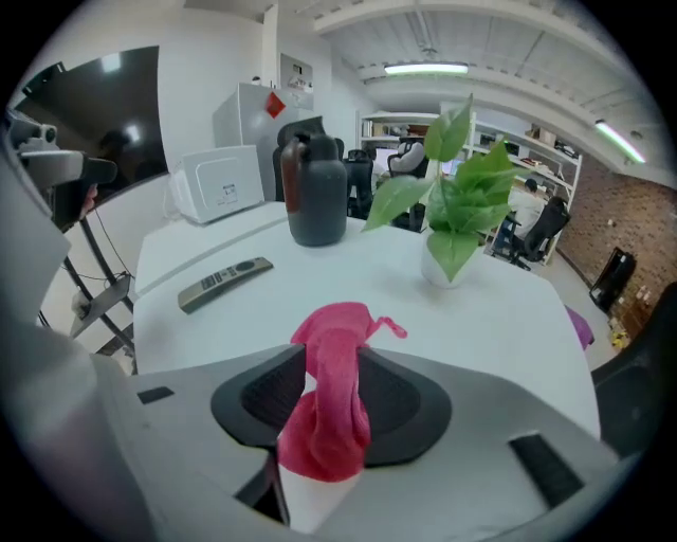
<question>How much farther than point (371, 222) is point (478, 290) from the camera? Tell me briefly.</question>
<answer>I'd say 7.3 centimeters.</answer>
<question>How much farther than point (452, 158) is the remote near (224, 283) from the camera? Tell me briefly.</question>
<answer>I'd say 12.1 centimeters.</answer>
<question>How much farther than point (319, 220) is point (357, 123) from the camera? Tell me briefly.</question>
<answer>I'd say 184.4 centimeters.</answer>
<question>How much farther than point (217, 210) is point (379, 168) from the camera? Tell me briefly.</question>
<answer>I'd say 134.4 centimeters.</answer>
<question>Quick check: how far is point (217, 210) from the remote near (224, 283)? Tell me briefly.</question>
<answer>Close to 43.9 centimeters.</answer>
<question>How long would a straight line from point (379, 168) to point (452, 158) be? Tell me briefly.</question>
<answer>Around 215.1 centimeters.</answer>
